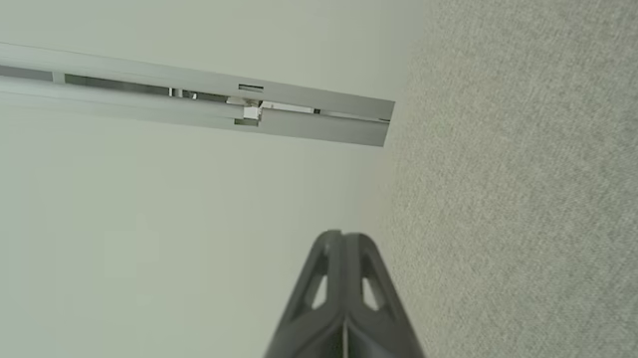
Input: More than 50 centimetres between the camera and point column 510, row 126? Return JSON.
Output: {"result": false}
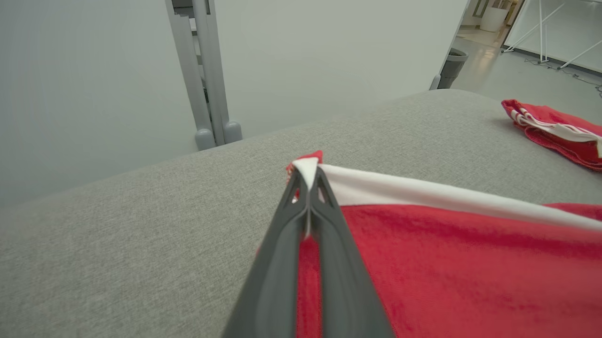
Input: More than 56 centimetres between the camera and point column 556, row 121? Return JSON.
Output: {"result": false}
